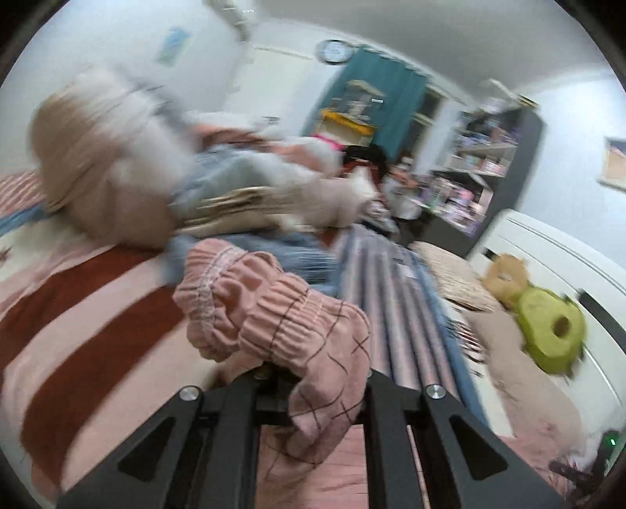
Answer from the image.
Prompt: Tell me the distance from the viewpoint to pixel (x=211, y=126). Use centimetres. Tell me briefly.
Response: From where the picture was taken, pixel (x=211, y=126) is about 48.9 cm away.

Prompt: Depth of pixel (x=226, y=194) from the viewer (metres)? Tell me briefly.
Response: The range from the camera to pixel (x=226, y=194) is 0.326 m.

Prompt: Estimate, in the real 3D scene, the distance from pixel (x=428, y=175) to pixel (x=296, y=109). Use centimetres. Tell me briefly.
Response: In the real scene, pixel (x=428, y=175) and pixel (x=296, y=109) are separated by 187.7 cm, point to point.

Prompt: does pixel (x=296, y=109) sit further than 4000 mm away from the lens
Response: nope

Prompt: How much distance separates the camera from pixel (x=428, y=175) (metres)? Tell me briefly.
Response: Pixel (x=428, y=175) lies at roughly 2.631 m from the camera.

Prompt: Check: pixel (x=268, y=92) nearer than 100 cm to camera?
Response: nope

